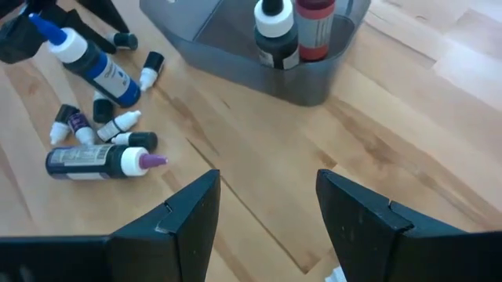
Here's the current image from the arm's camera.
Q1. Which is the shorter reach from the fingertips, the small food coloring bottle at x=98, y=161 or the black white-capped bottle at x=276, y=30?
A1. The black white-capped bottle.

